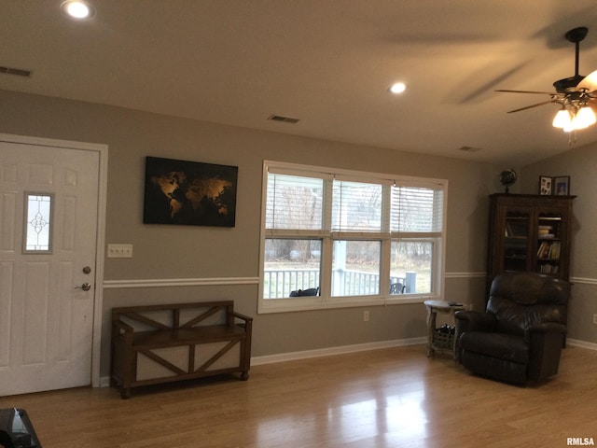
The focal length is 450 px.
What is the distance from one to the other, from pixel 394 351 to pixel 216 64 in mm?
3668

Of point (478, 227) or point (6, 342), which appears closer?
point (6, 342)

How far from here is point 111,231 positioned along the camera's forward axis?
3.77 metres

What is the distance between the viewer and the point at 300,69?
3.41m

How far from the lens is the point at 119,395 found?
3559 millimetres

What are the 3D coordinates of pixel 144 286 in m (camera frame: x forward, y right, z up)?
(3.90, -1.34, -0.54)

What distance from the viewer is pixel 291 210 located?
4695 millimetres

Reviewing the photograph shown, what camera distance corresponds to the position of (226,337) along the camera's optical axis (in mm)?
3852

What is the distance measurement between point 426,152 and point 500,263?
67.8 inches

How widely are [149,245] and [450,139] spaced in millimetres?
3462

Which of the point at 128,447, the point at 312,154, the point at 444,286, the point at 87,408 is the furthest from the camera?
the point at 444,286

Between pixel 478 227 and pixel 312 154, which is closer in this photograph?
pixel 312 154

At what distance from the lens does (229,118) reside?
4.14 meters

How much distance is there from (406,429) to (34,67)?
11.8ft

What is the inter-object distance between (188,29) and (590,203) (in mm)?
5326

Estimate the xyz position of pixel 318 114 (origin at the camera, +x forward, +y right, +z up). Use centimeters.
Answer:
(421, 19, 103)

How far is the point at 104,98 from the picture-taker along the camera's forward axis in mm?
3619

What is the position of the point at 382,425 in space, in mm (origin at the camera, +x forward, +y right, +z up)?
(3195, 600, -1430)

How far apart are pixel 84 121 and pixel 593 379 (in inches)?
205

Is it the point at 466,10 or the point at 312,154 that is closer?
the point at 466,10

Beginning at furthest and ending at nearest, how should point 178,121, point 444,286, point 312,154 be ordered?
1. point 444,286
2. point 312,154
3. point 178,121

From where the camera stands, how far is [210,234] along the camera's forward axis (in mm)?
4215

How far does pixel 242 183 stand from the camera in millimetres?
4367
